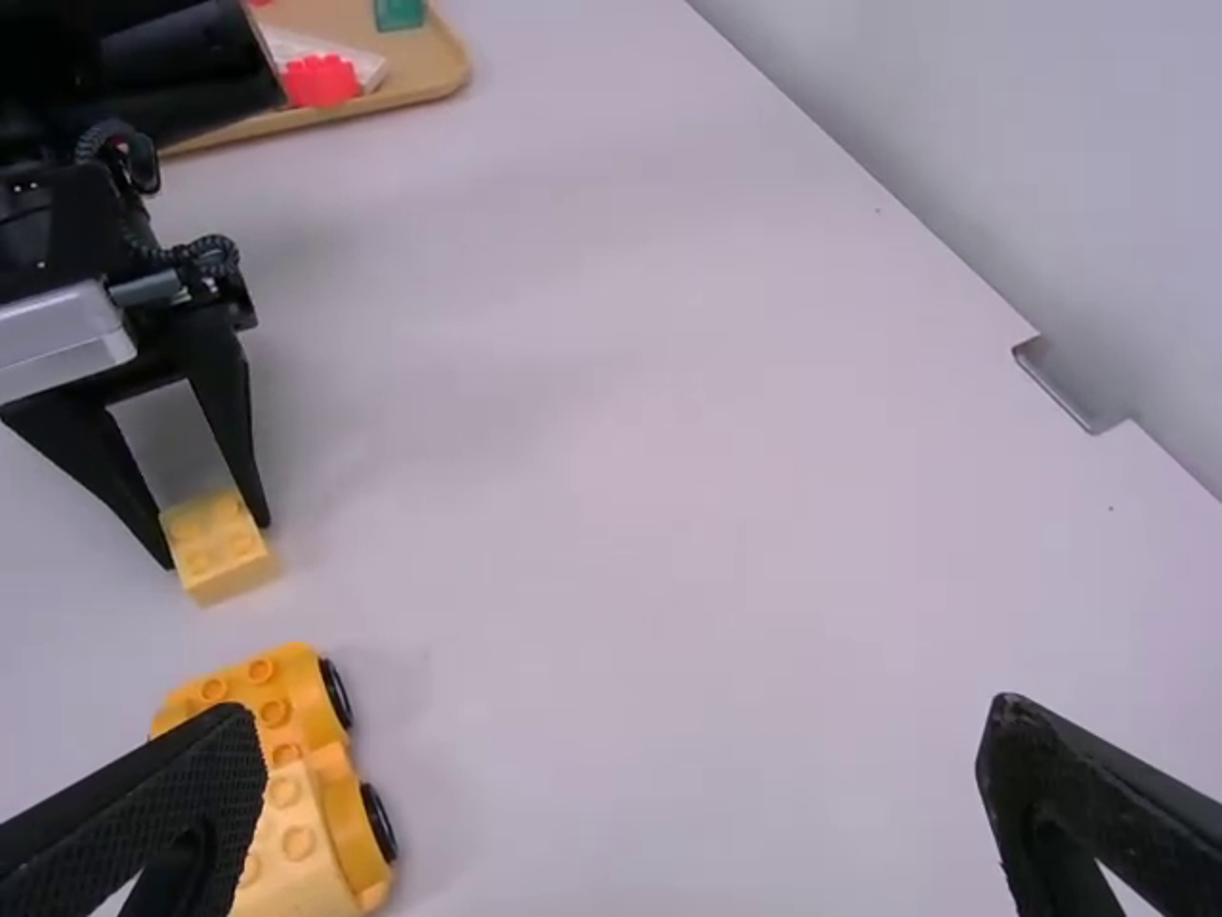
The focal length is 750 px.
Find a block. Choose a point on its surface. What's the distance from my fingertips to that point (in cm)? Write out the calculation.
Where the fingertips would meet: pixel (618, 742), depth ≈ 9.5 cm
Block: pixel (222, 554), depth ≈ 28.7 cm
Forward = object depth - fingertip depth = 28.7 - 9.5 = 19.2 cm
Right of the fingertips ≈ -15.2 cm
Down from the fingertips ≈ -0.1 cm
Total distance = √(forward² + right² + down²) = √(19.2² + (-15.2)² + (-0.1)²) = 24.5 cm
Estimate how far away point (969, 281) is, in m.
0.452
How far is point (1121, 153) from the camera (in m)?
0.380
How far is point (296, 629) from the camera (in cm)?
29.6
